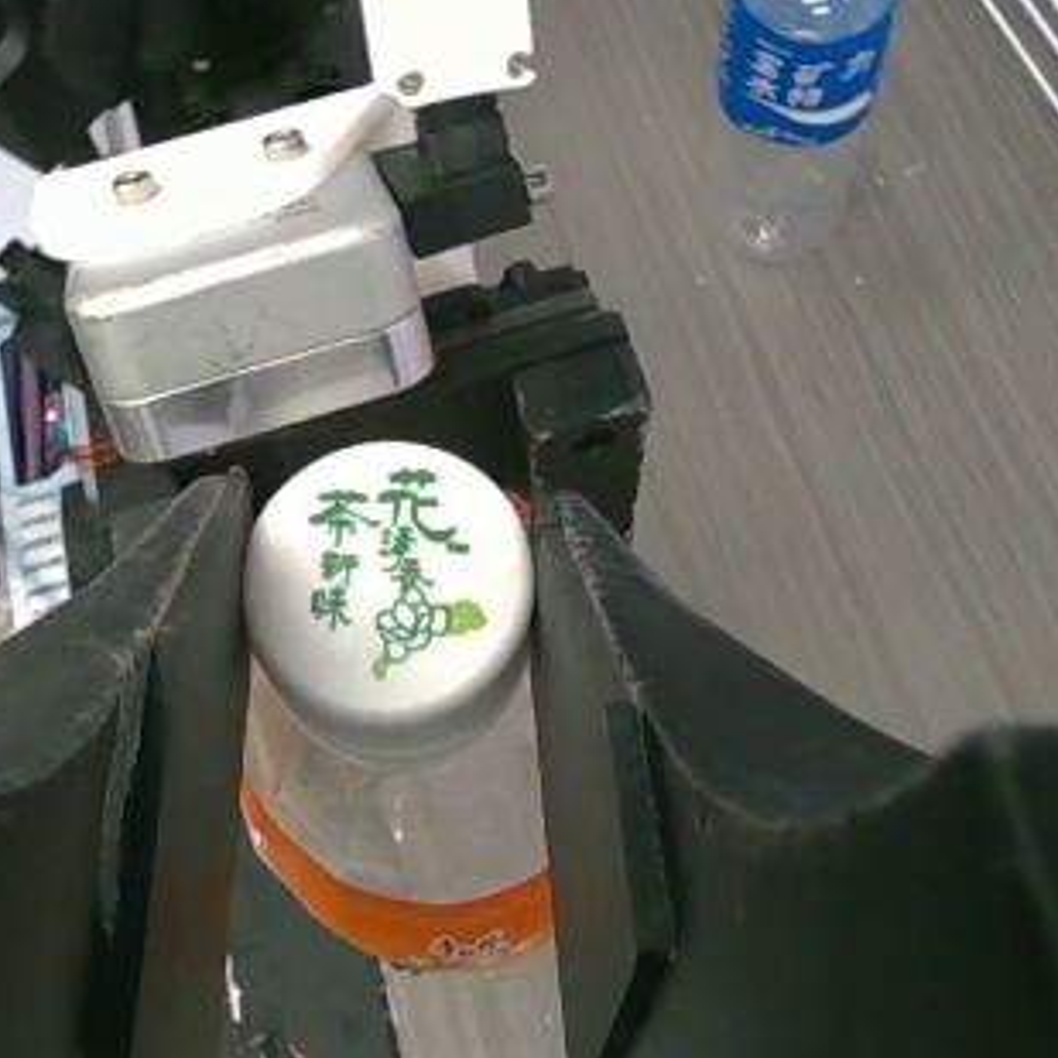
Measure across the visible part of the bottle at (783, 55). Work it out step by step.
True size ≈ 6.0 cm
Edge pixels: (724, 42), (877, 76)
Apparent size = sqrt((877 - 724)^2 + (76 - 42)^2) = 157 px
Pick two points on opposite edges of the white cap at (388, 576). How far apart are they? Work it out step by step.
True size ≈ 3.1 cm
Edge pixels: (388, 443), (388, 761)
Apparent size = 761 - 443 = 318 px
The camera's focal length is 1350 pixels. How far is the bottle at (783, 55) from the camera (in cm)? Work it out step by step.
Distance = focal length * true size / apparent size = 1350 * 6.0 / 157 = 51.6 cm
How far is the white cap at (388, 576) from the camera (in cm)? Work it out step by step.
Distance = focal length * true size / apparent size = 1350 * 3.1 / 318 = 13.2 cm
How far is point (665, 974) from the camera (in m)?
0.073
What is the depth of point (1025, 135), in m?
0.643
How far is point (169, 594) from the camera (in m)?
0.105
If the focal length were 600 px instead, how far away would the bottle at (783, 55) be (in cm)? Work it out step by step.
Distance = focal length * true size / apparent size = 600 * 6.0 / 157 = 22.9 cm
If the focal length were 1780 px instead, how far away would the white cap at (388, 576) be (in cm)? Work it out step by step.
Distance = focal length * true size / apparent size = 1780 * 3.1 / 318 = 17.4 cm
